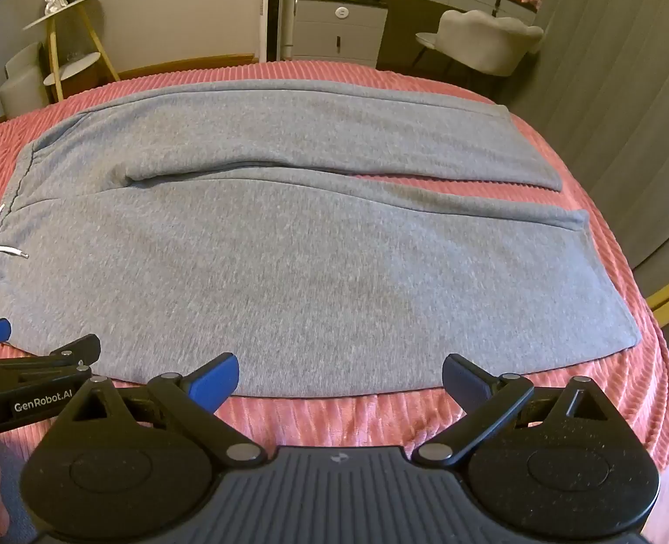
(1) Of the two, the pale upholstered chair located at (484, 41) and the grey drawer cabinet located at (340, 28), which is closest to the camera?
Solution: the pale upholstered chair
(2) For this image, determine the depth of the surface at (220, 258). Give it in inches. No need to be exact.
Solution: 13 in
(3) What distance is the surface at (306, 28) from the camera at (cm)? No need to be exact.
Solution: 128 cm
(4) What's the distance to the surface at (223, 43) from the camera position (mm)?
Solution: 1602 mm
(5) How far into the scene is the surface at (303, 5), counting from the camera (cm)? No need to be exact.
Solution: 117 cm
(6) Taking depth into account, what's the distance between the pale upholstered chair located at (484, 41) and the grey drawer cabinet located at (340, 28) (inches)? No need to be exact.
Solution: 28 in
